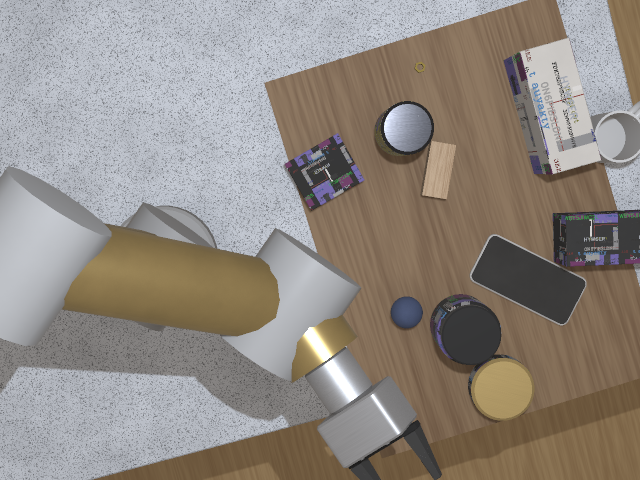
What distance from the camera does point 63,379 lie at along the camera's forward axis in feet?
4.620

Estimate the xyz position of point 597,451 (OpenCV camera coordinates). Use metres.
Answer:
(0.550, 0.419, 2.053)

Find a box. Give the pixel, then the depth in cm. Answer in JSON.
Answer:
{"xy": [552, 108], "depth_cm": 128.5}

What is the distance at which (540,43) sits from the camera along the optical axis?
1384 millimetres

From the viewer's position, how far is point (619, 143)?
1391mm

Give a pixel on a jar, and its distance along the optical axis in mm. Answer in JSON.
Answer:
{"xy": [465, 329], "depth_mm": 1307}

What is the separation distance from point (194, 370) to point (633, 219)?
614 mm

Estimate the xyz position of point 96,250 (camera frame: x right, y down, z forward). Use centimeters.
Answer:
(-19.6, 0.9, 91.0)

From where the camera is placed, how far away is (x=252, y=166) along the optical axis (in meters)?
1.392

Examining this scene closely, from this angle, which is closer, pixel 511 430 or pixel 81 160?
pixel 81 160

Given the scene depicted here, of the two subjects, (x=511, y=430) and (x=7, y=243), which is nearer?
(x=7, y=243)

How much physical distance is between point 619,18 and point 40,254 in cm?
145.4

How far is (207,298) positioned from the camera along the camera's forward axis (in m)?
0.982

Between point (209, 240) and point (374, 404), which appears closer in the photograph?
point (374, 404)

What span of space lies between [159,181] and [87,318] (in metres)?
0.210

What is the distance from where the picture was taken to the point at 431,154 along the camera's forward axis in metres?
1.369

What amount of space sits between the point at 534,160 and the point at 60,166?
63.2 centimetres

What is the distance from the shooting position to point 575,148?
1289 millimetres

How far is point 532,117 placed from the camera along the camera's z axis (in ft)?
4.301
